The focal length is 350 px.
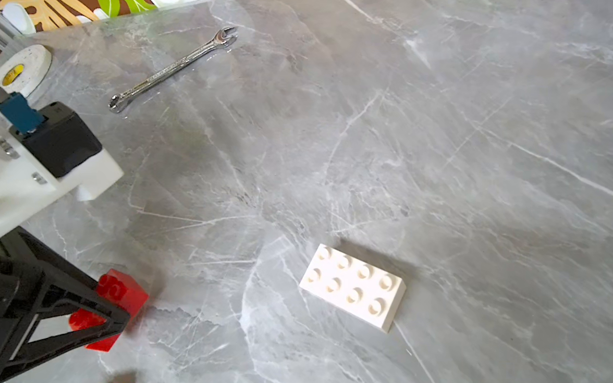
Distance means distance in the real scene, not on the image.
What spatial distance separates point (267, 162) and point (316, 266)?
4.89 inches

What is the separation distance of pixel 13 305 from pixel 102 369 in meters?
0.12

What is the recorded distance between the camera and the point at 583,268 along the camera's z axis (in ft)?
0.63

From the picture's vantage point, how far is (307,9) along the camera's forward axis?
0.42 metres

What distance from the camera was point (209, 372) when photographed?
257mm

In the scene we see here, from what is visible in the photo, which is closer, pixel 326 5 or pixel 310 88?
pixel 310 88

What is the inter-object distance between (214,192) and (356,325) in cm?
18.3

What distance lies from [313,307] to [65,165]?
0.17 m

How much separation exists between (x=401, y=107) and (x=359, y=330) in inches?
7.05

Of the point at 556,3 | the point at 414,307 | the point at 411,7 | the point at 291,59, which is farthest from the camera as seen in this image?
the point at 291,59

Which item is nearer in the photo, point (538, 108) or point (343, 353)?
point (343, 353)

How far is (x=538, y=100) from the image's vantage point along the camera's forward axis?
0.26 metres

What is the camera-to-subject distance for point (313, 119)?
0.34 metres

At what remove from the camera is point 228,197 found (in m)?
0.33

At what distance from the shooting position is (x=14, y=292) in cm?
20.1

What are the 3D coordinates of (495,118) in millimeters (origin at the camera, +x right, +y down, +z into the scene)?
(148, -53, 263)

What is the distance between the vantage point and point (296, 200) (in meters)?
0.30

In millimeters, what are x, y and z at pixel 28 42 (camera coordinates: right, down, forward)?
(-478, -238, 696)

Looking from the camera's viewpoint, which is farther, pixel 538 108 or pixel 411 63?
pixel 411 63

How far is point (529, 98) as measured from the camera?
0.851 ft

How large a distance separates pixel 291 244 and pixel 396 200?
8.9cm

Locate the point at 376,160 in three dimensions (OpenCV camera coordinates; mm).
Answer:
(59, -23, 288)

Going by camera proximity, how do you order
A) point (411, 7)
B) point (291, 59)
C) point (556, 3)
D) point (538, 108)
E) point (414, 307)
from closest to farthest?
1. point (414, 307)
2. point (538, 108)
3. point (556, 3)
4. point (411, 7)
5. point (291, 59)
